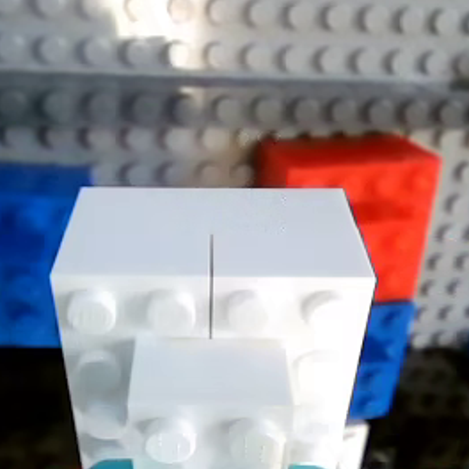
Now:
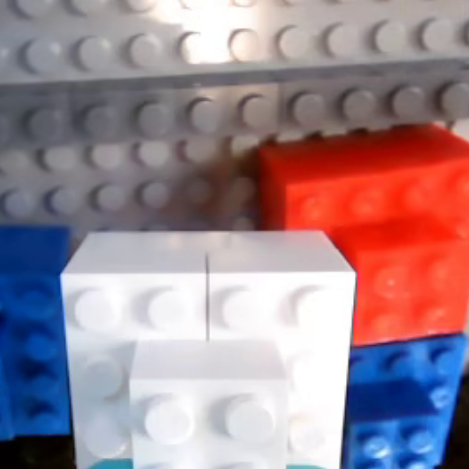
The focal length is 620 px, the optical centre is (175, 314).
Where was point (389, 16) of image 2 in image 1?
[367, 46]
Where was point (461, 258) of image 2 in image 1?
[416, 234]
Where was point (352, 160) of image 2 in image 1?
[336, 155]
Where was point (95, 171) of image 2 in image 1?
[125, 151]
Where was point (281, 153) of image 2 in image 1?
[279, 146]
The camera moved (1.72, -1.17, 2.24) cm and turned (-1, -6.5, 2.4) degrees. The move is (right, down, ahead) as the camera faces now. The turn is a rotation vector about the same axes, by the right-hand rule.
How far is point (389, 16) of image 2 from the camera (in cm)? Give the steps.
Match in image 1: (367, 46)
Lens distortion: small
Corrected for the turn = (367, 46) rotated by (1, 6.5, -2.4) degrees = (437, 12)
Shift in x = 437 - 389 = 48 px
Pixels from centre = 437 - 175 = 262 px
Depth = (focal length * move right - pixels from centre * move ahead) / shift = (620 * 1.72 - 262 * 2.24) / 48 = (1066.4 - 586.88) / 48 = 479.52 / 48 = 10.0 cm
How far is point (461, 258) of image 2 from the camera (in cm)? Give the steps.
Match in image 1: (416, 234)
Lens distortion: small
Corrected for the turn = (416, 234) rotated by (1, 6.5, -2.4) degrees = (498, 206)
Shift in y = 206 - 258 = -52 px
Pixels from centre = 206 - 314 = -108 px
Depth = (focal length * move down - pixels from centre * move ahead) / shift = (620 * (-1.17) - (-108) * 2.24) / (-52) = (-725.4 - (-241.92)) / (-52) = -483.48 / (-52) = 9.3 cm
